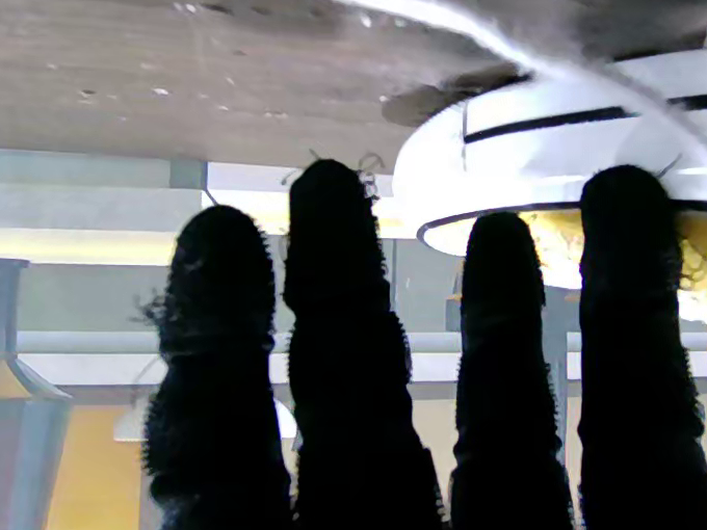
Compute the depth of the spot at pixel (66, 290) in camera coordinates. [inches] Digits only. 20.1
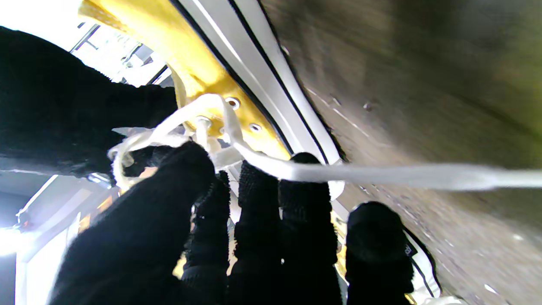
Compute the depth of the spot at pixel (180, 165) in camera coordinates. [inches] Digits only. 3.4
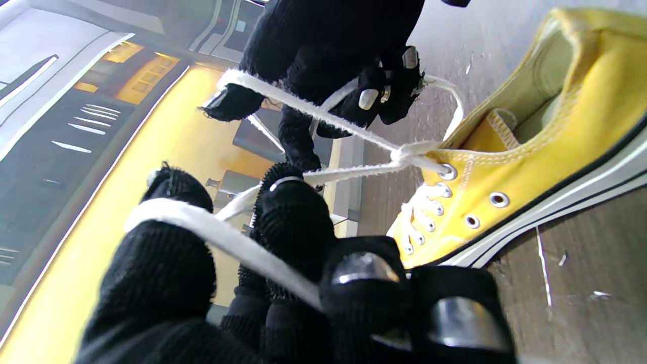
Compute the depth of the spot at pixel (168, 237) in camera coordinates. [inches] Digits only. 2.5
